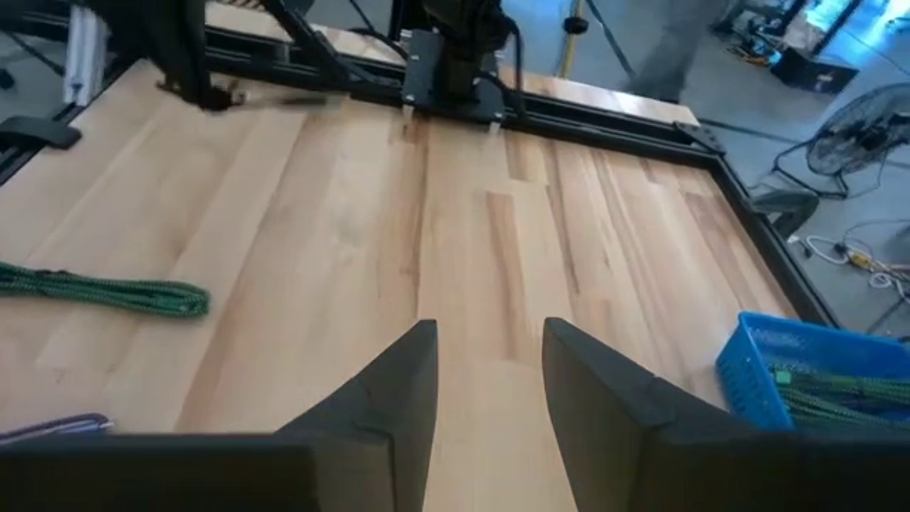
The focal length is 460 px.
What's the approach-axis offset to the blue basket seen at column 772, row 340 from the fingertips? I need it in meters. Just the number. 0.230
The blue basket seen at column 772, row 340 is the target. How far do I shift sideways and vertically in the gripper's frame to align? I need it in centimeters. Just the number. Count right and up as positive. [+25.0, -13.6]
